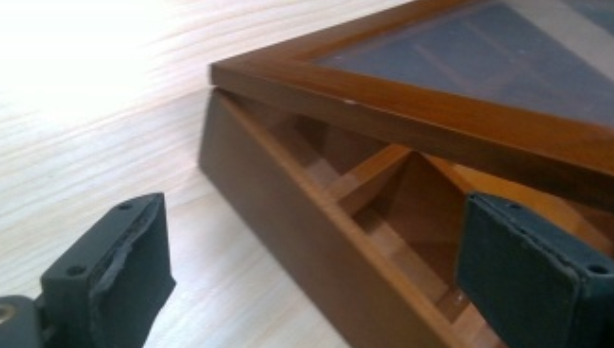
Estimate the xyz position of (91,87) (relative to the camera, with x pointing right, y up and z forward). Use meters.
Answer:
(-0.118, 0.047, 0.217)

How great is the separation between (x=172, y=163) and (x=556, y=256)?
0.17 meters

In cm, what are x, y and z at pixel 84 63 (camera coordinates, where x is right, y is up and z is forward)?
(-12.7, 6.3, 22.6)

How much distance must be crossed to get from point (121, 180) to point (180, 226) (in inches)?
1.44

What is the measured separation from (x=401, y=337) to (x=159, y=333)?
0.09m

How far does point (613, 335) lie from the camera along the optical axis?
6.6 centimetres

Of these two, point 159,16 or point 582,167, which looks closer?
point 582,167

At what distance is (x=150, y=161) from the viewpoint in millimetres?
201

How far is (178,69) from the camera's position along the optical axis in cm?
24.7

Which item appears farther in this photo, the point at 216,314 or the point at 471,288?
the point at 216,314

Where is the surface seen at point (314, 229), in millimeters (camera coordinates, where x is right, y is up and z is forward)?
(3, -23, 169)

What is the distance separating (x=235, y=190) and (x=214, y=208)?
14 mm

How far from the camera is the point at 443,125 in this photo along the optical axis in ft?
0.35

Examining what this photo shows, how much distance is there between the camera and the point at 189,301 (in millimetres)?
167

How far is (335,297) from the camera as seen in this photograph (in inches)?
6.84

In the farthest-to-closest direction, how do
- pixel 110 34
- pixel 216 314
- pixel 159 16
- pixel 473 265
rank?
pixel 159 16
pixel 110 34
pixel 216 314
pixel 473 265

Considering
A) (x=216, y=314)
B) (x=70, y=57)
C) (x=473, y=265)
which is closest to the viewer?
(x=473, y=265)

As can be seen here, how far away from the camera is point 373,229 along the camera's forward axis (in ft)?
0.71

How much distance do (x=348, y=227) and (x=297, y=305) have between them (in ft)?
0.16

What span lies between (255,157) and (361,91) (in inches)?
2.26

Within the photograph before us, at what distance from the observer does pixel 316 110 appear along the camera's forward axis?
147 mm

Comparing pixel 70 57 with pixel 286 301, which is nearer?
pixel 286 301

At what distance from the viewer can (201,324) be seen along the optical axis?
0.536 ft
